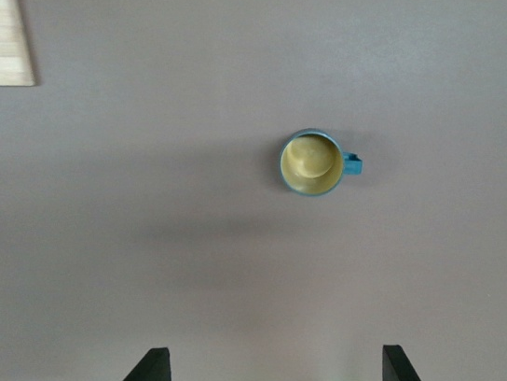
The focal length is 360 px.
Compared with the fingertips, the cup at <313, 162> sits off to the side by 3.4 centimetres to the right.
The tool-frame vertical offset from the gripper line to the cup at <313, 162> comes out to 10.1 centimetres up.
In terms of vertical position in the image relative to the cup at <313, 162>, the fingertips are further down.
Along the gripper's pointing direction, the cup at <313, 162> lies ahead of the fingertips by 38.4 centimetres.
